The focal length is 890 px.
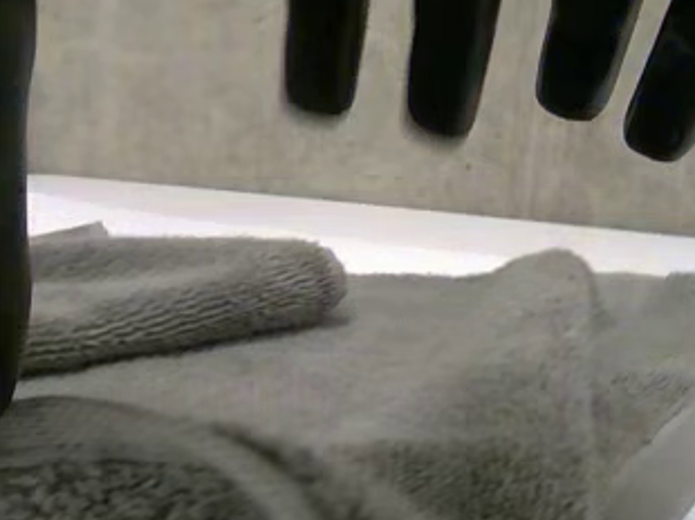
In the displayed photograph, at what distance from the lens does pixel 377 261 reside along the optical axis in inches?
22.31

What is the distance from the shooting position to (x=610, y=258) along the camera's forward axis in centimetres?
58.5

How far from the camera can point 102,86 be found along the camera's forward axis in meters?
0.890

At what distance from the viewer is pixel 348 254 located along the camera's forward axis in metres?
0.586

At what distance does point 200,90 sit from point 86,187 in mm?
148

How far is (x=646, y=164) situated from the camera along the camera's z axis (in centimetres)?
66.2

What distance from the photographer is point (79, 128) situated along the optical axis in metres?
0.915

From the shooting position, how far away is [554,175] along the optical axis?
0.695 meters

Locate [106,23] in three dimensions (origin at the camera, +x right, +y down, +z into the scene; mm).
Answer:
(-234, -228, 873)

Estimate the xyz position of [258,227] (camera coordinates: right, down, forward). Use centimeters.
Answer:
(-6.7, -2.3, 67.1)

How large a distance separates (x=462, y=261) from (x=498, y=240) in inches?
2.91

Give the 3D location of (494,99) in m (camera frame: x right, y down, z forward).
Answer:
(0.114, -0.123, 0.706)

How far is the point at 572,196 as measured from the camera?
27.22 inches

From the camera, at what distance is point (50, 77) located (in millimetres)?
919
